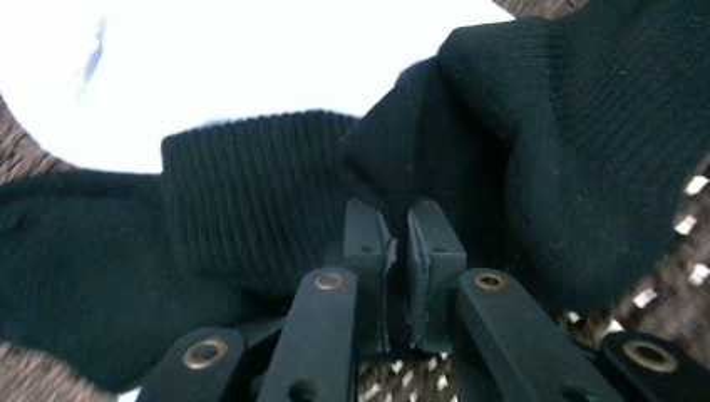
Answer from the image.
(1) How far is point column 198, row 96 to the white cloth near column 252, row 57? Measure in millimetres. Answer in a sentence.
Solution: The 3D distance between point column 198, row 96 and the white cloth near column 252, row 57 comes to 23 millimetres.
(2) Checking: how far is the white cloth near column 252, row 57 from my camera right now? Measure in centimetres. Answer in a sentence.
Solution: The white cloth near column 252, row 57 has a depth from the camera of 12.8 centimetres.
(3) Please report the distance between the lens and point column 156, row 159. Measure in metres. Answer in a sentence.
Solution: The camera is separated from point column 156, row 159 by 0.123 metres.
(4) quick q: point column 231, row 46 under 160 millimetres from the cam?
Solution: Yes.
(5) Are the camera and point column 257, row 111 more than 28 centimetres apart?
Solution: No.
